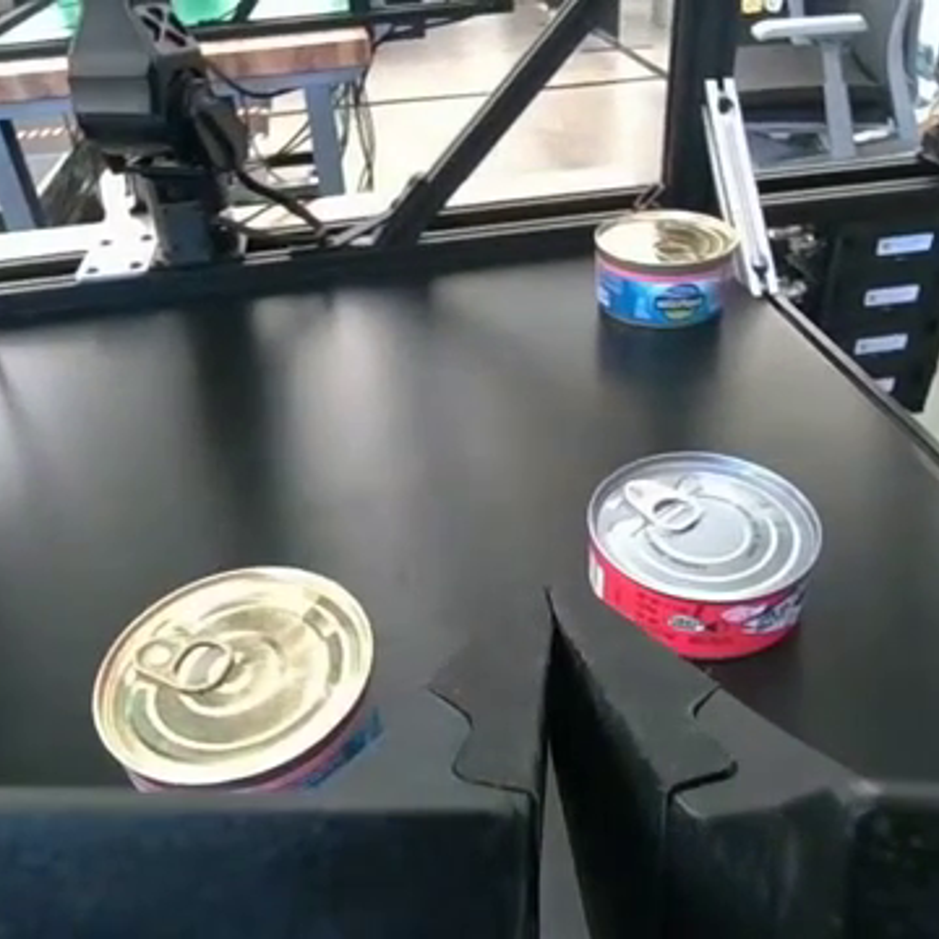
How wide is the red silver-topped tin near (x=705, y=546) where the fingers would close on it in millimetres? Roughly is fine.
Maybe 82 mm.

